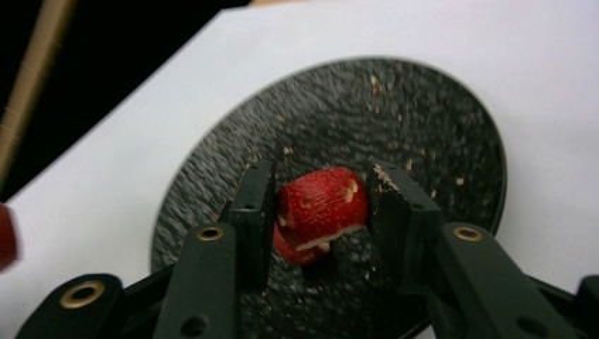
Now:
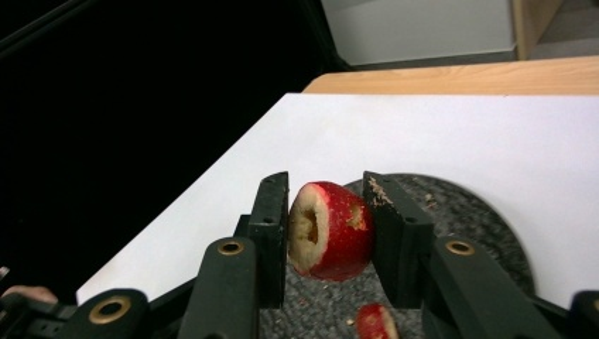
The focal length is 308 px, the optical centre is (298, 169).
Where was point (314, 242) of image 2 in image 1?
moved
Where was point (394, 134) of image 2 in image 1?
[339, 31]
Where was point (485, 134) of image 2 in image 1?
[441, 16]
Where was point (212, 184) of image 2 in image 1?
[131, 110]
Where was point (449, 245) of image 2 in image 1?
on the gripper
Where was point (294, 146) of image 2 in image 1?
[226, 59]
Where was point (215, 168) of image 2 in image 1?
[136, 95]
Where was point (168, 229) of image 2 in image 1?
[76, 163]
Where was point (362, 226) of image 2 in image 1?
on the gripper
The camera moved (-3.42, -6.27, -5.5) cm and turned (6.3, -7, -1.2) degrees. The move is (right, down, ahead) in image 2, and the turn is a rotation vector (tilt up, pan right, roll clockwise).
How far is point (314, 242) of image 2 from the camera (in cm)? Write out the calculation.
Match in image 1: it moved, so can't triangulate
Depth ≈ 8.9 cm
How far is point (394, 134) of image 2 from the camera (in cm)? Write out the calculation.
Match in image 1: (339, 31)
Lens distortion: small
With the camera's turn undone = (339, 31) rotated by (-6.3, 7, 1.2) degrees = (378, 68)
Shift in y = 68 - 134 = -66 px
Pixels from centre = 68 - 169 = -101 px
Depth = (focal length * move down - pixels from centre * move ahead) / shift = (308 * (-6.27) - (-101) * (-5.5)) / (-66) = (-1931.16 - 555.5) / (-66) = -2486.66 / (-66) = 37.7 cm
